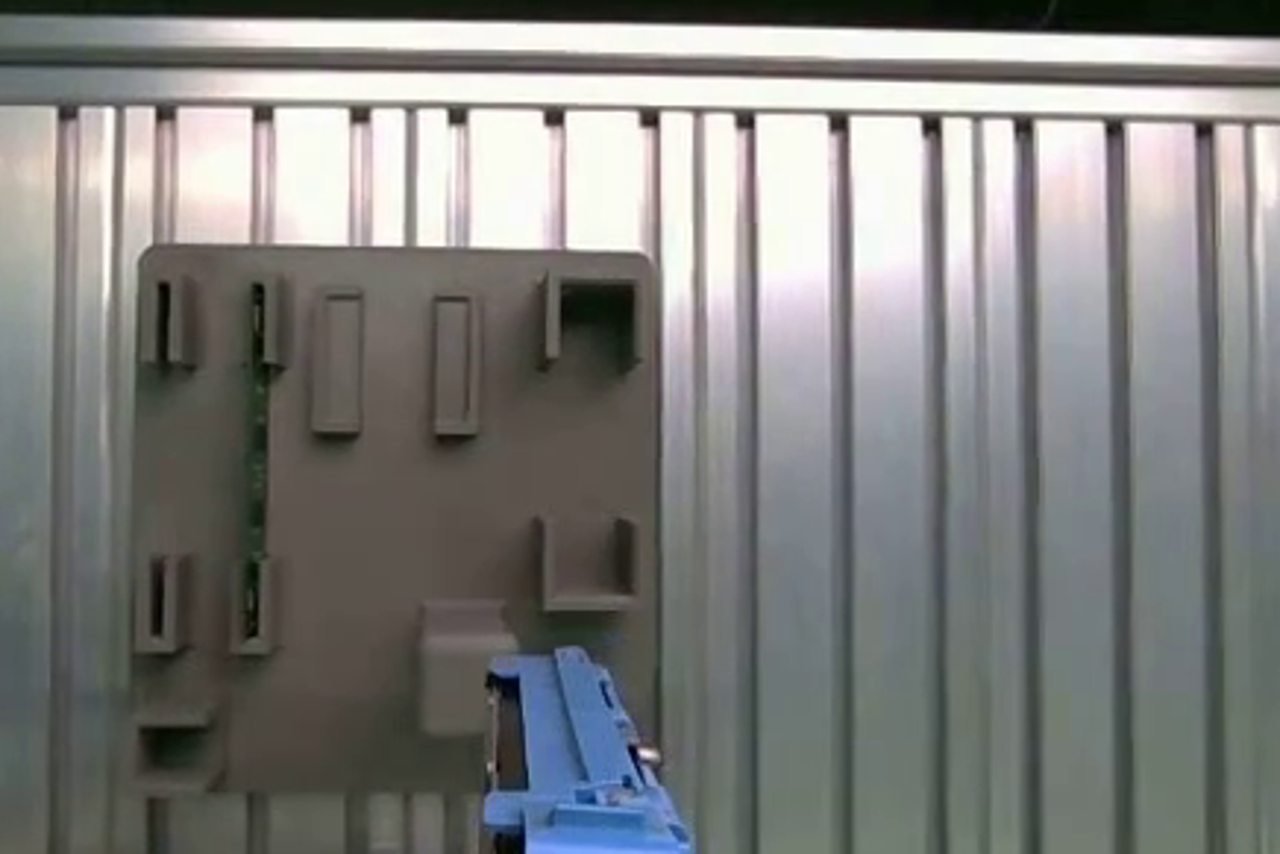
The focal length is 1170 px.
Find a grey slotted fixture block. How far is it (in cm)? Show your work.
Position in the image: (406, 447)
Opposite edges: (393, 787), (399, 250)
Span in pixels = √((399 − 393)² + (787 − 250)²) = 537 px
Physical span ≈ 21.3 cm
Depth = focal length × physical span / span in pixels = 1170 × 21.3 / 537 = 46.4 cm
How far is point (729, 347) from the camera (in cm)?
48.0
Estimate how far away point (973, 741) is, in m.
0.481
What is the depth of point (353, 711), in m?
0.457
